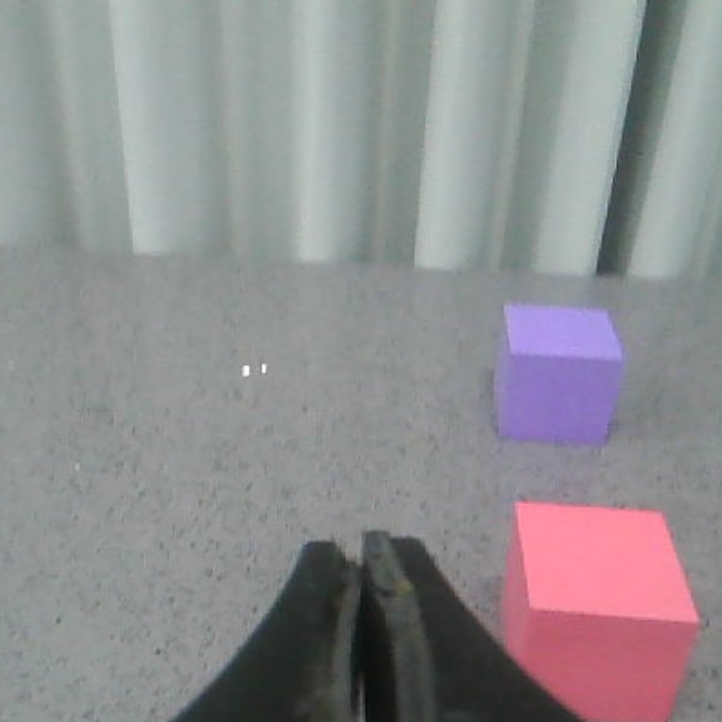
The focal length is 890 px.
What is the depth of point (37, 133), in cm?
70.9
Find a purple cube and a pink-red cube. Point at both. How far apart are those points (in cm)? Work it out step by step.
Purple cube: at (561, 355), depth ≈ 48.3 cm
Pink-red cube: at (601, 619), depth ≈ 32.0 cm
Difference in the image plane ≈ 10.4 cm
Depth difference = 48.3 − 32.0 = 16.3 cm
Straight-line distance = √(difference in the image plane² + depth difference²) = √(10.4² + 16.3²) = 19.3 cm
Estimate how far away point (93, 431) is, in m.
0.509
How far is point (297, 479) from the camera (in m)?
0.478
